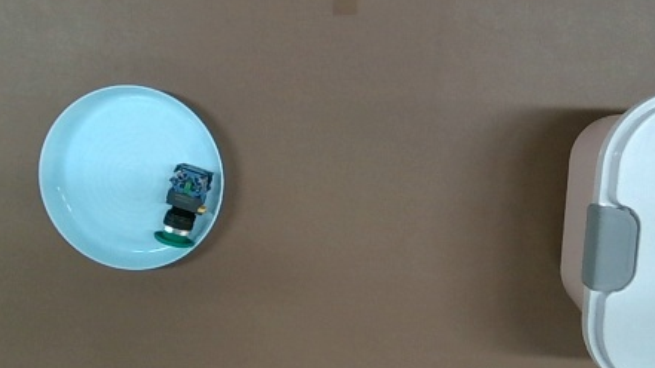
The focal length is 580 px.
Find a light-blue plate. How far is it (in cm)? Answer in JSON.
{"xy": [112, 150], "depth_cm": 58.3}
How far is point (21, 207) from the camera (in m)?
0.595
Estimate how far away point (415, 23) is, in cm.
56.0
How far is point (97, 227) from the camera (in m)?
0.593
